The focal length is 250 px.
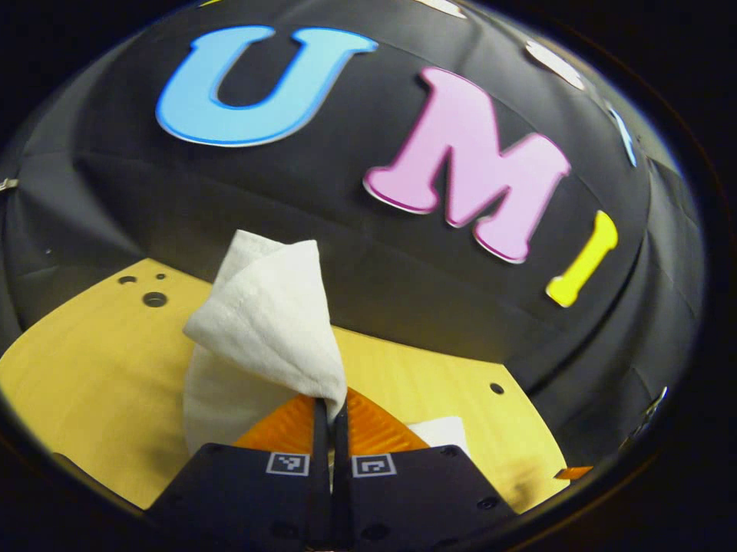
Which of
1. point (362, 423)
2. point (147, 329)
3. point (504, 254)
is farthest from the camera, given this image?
point (504, 254)

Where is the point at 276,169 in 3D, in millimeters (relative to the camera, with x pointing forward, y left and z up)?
(313, 130, 180)

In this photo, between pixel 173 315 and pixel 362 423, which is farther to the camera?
pixel 173 315

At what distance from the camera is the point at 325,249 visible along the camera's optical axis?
1.312 feet

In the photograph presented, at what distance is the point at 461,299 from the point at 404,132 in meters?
0.367

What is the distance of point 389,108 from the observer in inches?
11.01

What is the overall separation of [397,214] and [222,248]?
32.5cm

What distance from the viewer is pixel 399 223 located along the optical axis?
380mm

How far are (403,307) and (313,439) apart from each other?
42.2 cm

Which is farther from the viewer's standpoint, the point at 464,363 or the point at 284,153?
the point at 464,363

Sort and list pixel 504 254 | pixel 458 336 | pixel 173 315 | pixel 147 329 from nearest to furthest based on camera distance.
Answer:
pixel 147 329
pixel 173 315
pixel 504 254
pixel 458 336

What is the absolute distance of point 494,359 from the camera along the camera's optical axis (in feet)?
2.062

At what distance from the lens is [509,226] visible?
0.402m

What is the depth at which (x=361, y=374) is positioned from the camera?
0.456 meters

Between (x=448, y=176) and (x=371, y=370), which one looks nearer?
(x=448, y=176)

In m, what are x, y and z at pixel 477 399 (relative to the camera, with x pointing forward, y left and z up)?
(0.516, -0.295, -0.353)

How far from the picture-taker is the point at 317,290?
0.418 feet

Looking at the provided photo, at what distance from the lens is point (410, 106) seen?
28.0 cm

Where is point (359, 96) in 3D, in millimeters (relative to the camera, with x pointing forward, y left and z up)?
(263, 0, 293)

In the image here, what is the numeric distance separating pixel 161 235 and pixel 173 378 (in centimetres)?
35.5

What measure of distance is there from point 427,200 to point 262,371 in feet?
1.153

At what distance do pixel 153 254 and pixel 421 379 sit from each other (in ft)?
2.452

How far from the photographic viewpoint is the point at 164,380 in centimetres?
22.0
